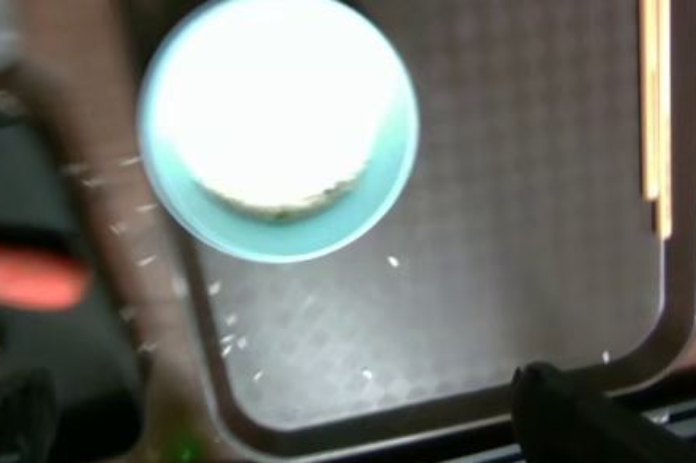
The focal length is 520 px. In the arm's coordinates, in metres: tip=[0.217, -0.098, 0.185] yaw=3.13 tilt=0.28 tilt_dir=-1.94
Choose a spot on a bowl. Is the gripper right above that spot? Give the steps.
Bowl: at (217, 51)
Where the gripper would land: (251, 206)
Offset right in the picture ≈ -0.015 m
Offset up in the picture ≈ 0.075 m
Picture right, in the arm's axes = (cos(yaw), sin(yaw)) = (cos(3.13), sin(3.13)) = (-1.000, 0.012)
Picture up, in the arm's axes = (-sin(yaw), cos(yaw)) = (-0.012, -1.000)
Move = offset right · picture right + offset up · picture up = -0.015 · (-1.000, 0.012) + 0.075 · (-0.012, -1.000) = (0.014, -0.075) m
Target = tip + move = (0.217, -0.098) + (0.014, -0.075) = (0.231, -0.173) m
Length of the move = √(0.014² + (-0.075)²) = 0.076 m
Lined up (within 0.02 m)? 0.076 ≥ 0.02, so no
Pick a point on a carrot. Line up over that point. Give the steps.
Carrot: at (15, 277)
Where the gripper would land: (251, 206)
Offset right in the picture ≈ -0.118 m
Offset up in the picture ≈ -0.033 m
Picture right, in the arm's axes = (cos(yaw), sin(yaw)) = (cos(3.13), sin(3.13)) = (-1.000, 0.012)
Picture up, in the arm's axes = (-sin(yaw), cos(yaw)) = (-0.012, -1.000)
Move = offset right · picture right + offset up · picture up = -0.118 · (-1.000, 0.012) + (-0.033) · (-0.012, -1.000) = (0.118, 0.032) m
Target = tip + move = (0.217, -0.098) + (0.118, 0.032) = (0.335, -0.066) m
Length of the move = √(0.118² + 0.032²) = 0.122 m
Lined up before the move (within 0.02 m)? 0.122 ≥ 0.02, so no
